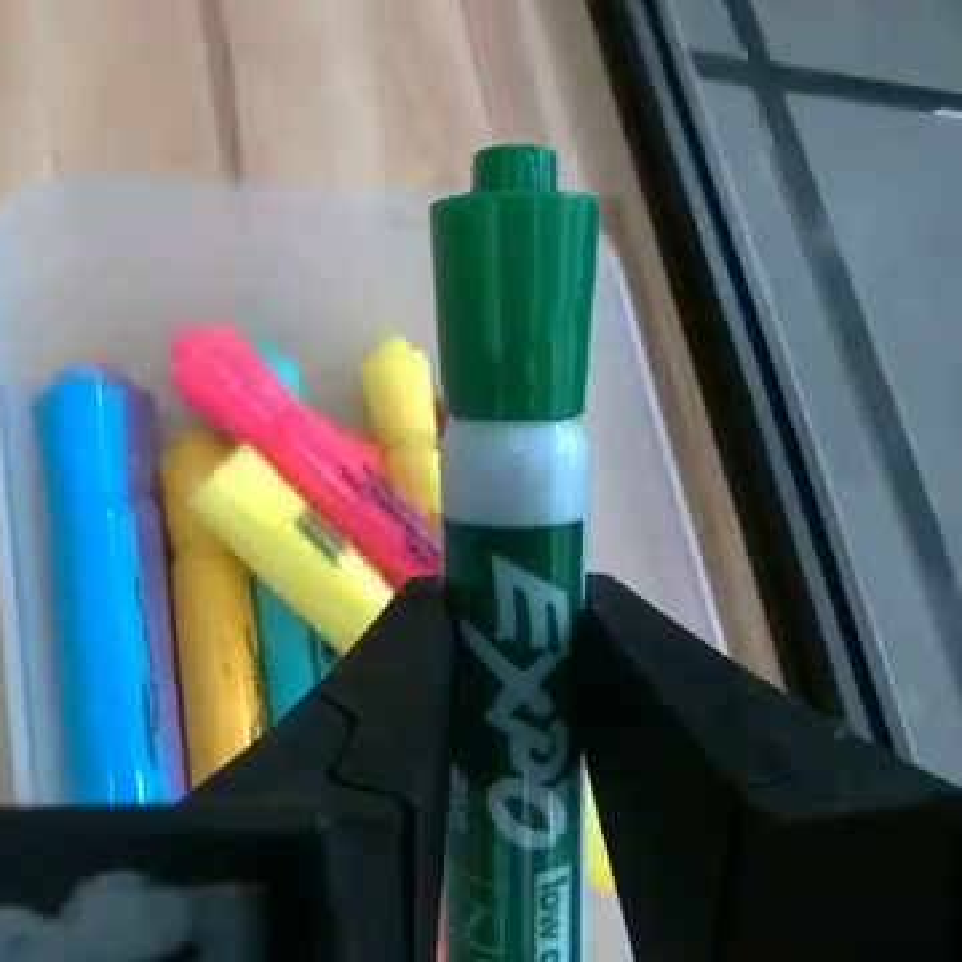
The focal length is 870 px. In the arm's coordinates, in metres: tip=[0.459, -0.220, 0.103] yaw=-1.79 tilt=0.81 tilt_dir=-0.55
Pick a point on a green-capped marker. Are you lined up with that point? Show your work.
Green-capped marker: at (509, 351)
Where the gripper would land, going straight down: (336, 725)
Offset right in the image ≈ -0.015 m (as if seen from straight overhead; perspective puts the point's pixel right of the landing spot)
Offset up in the image ≈ 0.019 m
Image right, in the arm's axes = (cos(yaw), sin(yaw)) = (cos(-1.79), sin(-1.79)) = (-0.217, -0.976)
Image up, in the arm's axes = (-sin(yaw), cos(yaw)) = (0.976, -0.217)
Move = offset right × image right + offset up × image up = -0.015 × (-0.217, -0.976) + 0.019 × (0.976, -0.217) = (0.022, 0.011) m
Goal = tip + move = (0.459, -0.220) + (0.022, 0.011) = (0.481, -0.209) m
Distance to move = √(0.022² + 0.011²) = 0.025 m
Lined up (within 0.02 m)? 0.025 ≥ 0.02, so no
